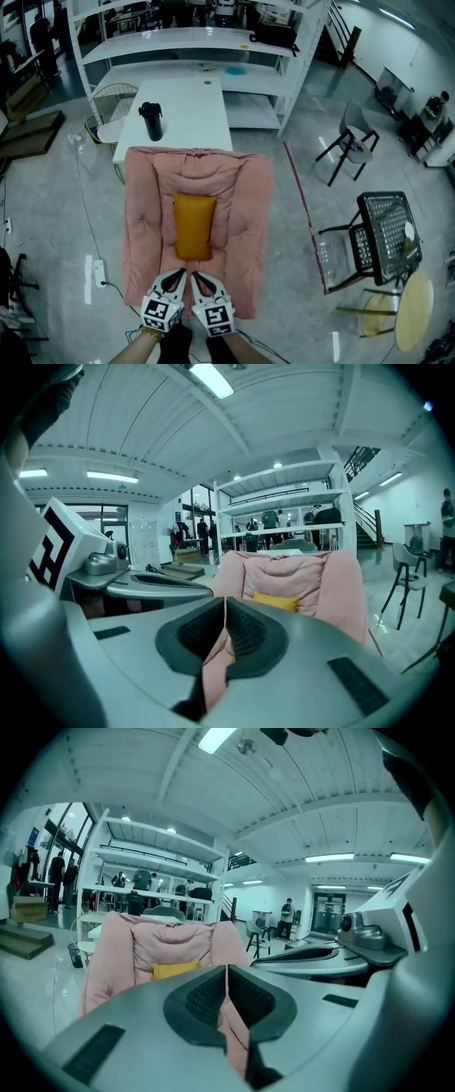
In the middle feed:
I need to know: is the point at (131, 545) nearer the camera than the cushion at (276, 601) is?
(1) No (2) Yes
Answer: (1)
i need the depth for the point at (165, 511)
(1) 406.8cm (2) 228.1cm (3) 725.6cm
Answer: (1)
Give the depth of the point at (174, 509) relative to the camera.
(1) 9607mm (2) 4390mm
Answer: (2)
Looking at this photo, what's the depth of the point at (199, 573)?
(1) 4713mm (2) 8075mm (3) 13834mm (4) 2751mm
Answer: (4)
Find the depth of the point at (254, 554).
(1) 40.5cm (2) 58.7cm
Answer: (2)
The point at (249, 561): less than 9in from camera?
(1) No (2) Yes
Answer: (1)
